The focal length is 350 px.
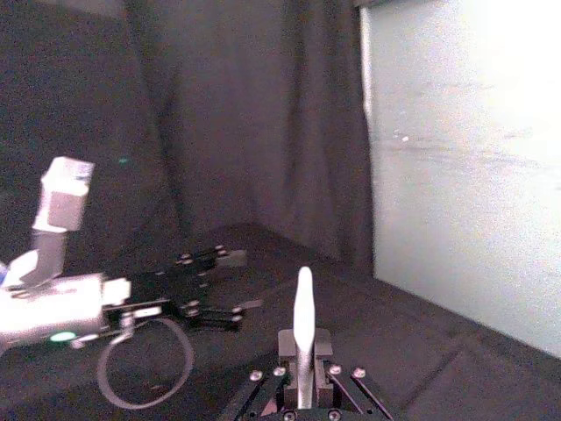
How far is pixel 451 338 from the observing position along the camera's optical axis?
40.9 centimetres

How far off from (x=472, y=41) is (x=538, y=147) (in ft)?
0.737

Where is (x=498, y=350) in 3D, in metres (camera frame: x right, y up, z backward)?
(0.244, -0.155, -0.381)

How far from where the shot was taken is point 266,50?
765mm

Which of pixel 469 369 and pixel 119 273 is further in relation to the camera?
pixel 119 273

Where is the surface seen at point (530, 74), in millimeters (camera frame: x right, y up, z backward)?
(415, 227, -566)

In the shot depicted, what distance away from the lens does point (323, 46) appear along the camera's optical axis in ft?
2.572

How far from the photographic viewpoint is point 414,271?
33.93 inches

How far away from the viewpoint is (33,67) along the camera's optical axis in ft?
2.007

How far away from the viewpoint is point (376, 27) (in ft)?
2.536

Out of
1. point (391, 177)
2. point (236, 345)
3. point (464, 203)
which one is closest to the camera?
point (236, 345)

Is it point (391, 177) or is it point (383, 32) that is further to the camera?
point (391, 177)

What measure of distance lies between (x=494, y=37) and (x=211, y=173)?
0.618 metres

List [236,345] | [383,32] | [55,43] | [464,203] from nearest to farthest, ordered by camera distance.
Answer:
1. [236,345]
2. [55,43]
3. [464,203]
4. [383,32]

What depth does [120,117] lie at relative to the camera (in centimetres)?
69.4

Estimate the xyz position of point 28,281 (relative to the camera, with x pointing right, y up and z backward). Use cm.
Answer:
(-20.9, -5.9, -28.4)

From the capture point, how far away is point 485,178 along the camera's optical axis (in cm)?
66.7

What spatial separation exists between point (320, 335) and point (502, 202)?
65.2 centimetres

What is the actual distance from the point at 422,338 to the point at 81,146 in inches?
26.88

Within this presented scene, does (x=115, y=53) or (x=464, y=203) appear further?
(x=464, y=203)

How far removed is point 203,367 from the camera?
1.359ft

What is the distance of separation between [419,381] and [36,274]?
378 millimetres

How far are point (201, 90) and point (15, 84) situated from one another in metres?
0.333
